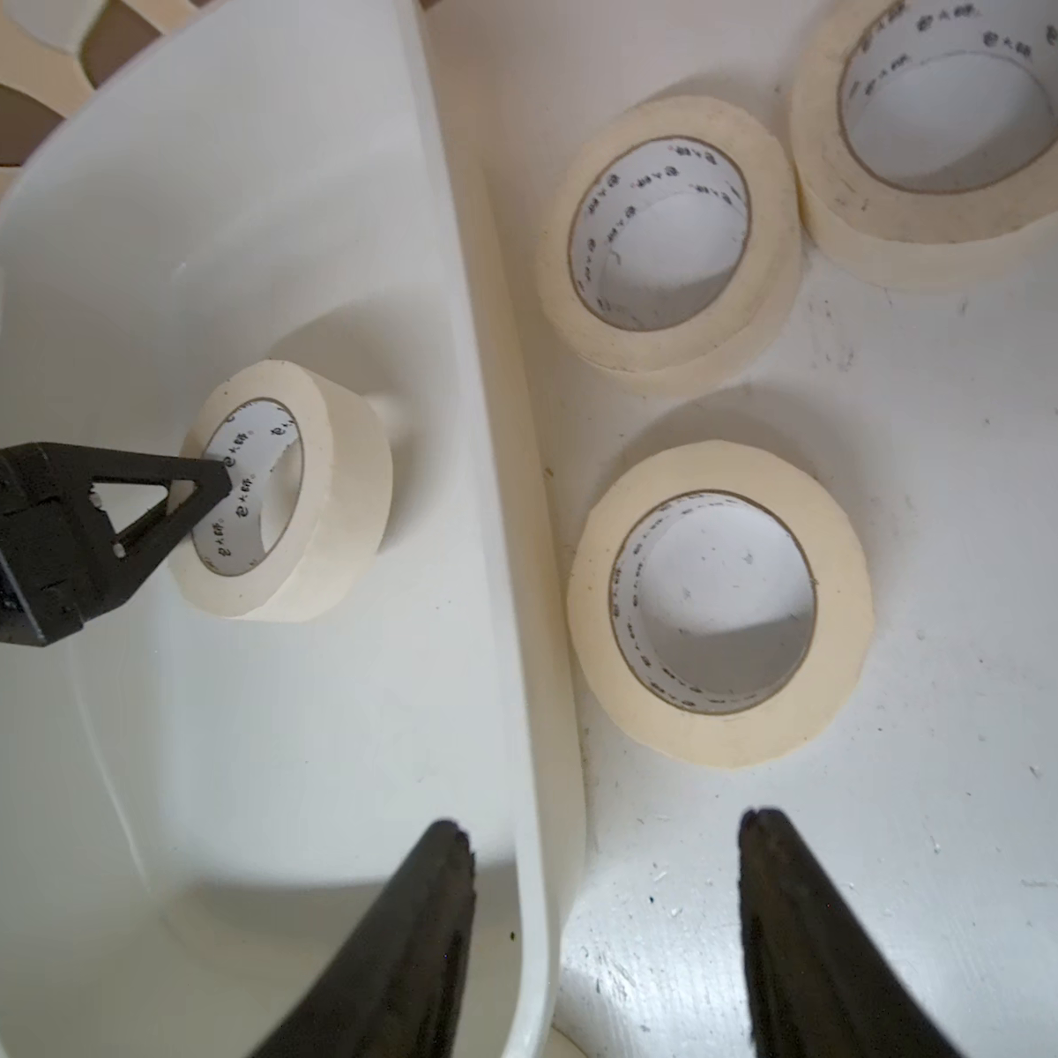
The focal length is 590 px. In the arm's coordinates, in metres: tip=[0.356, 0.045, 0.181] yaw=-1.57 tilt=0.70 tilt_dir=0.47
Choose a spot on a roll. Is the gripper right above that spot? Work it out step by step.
Roll: pixel (718, 575)
Where the gripper would land: (723, 722)
Error right in the picture ~ -0.007 m
Error up in the picture ~ 0.052 m
Picture right, in the arm's axes = (cos(yaw), sin(yaw)) = (cos(-1.57), sin(-1.57)) = (0.001, -1.000)
Picture up, in the arm's axes = (-sin(yaw), cos(yaw)) = (1.000, 0.001)
Move = error right * picture right + error up * picture up = -0.007 * (0.001, -1.000) + 0.052 * (1.000, 0.001) = (0.052, 0.007) m
Target = tip + move = (0.356, 0.045) + (0.052, 0.007) = (0.408, 0.052) m
Distance to move = sqrt(0.052**2 + 0.007**2) = 0.052 m
Lined up (within 0.02 m)? 0.052 >= 0.02, so no
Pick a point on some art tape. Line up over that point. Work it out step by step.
Art tape: pixel (965, 112)
Where the gripper would land: (723, 722)
Error right in the picture ~ 0.100 m
Error up in the picture ~ 0.228 m
Picture right, in the arm's axes = (cos(yaw), sin(yaw)) = (cos(-1.57), sin(-1.57)) = (0.001, -1.000)
Picture up, in the arm's axes = (-sin(yaw), cos(yaw)) = (1.000, 0.001)
Move = error right * picture right + error up * picture up = 0.100 * (0.001, -1.000) + 0.228 * (1.000, 0.001) = (0.228, -0.100) m
Target = tip + move = (0.356, 0.045) + (0.228, -0.100) = (0.584, -0.055) m
Distance to move = sqrt(0.228**2 + (-0.100)**2) = 0.249 m
Lined up already (within 0.02 m)? 0.249 >= 0.02, so no
